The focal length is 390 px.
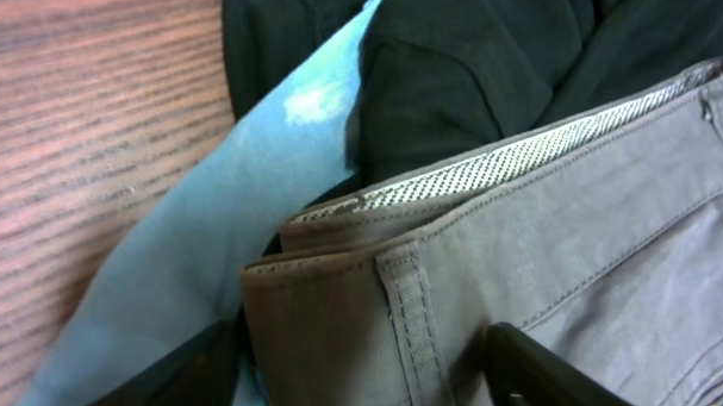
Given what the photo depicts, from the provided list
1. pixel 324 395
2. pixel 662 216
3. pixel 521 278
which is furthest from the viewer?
pixel 662 216

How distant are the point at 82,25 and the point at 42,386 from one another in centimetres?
8.8

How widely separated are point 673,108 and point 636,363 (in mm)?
93

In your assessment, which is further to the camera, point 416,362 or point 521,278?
point 521,278

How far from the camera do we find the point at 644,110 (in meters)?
0.142

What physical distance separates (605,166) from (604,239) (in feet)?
0.079

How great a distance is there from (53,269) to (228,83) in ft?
0.211

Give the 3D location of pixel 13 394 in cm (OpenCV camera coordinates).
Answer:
(-7.9, 4.4, 8.7)

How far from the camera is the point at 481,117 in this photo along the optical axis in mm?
121

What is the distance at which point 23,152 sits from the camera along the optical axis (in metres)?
0.091

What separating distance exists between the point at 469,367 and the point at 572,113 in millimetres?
97

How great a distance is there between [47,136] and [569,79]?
162mm

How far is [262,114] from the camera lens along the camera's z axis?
106 millimetres

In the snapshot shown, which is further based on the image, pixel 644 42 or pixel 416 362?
pixel 644 42

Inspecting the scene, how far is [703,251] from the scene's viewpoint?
0.138m

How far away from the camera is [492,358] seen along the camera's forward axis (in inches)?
3.57

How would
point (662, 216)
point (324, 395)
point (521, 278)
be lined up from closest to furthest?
point (324, 395), point (521, 278), point (662, 216)

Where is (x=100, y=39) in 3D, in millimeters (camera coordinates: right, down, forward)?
(-68, -43, 100)

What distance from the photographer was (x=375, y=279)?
8.5 centimetres

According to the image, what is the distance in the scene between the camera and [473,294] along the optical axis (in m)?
0.098

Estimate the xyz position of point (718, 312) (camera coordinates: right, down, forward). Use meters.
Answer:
(0.129, 0.039, 0.138)

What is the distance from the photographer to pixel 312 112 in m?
0.111
